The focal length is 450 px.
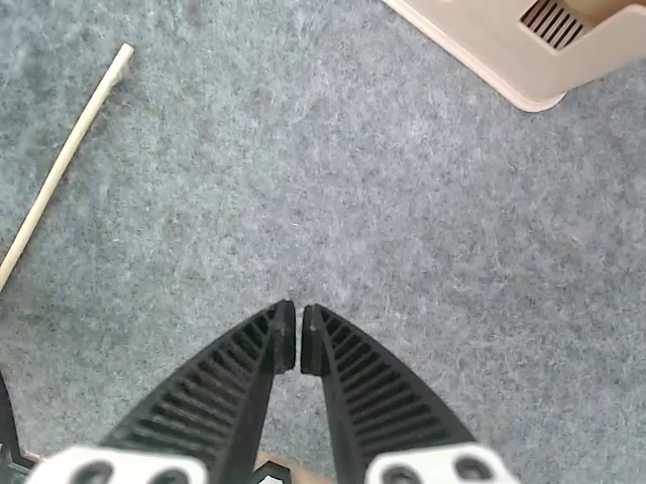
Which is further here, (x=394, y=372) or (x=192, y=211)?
(x=192, y=211)

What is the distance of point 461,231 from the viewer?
25.6 centimetres

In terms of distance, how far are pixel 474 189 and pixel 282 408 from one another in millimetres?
165

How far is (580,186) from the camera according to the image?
25.6 centimetres

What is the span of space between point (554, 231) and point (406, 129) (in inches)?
3.99

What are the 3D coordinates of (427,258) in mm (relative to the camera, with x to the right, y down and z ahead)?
(53, 9, 256)

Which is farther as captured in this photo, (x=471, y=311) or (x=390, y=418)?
(x=471, y=311)

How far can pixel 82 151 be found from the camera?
24.8 centimetres

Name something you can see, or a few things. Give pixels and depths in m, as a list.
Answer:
- basket (524, 50): 0.211 m

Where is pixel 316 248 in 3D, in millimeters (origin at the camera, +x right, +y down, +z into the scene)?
(-9, 3, 254)

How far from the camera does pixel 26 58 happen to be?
24.4cm

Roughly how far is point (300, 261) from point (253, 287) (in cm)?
3.0

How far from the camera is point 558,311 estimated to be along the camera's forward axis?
0.851 feet

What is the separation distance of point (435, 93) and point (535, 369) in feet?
0.545

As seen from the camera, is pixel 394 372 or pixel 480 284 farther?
pixel 480 284

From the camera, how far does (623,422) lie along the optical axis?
26.4 cm

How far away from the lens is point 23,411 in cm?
25.4

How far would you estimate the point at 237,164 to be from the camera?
0.251 meters
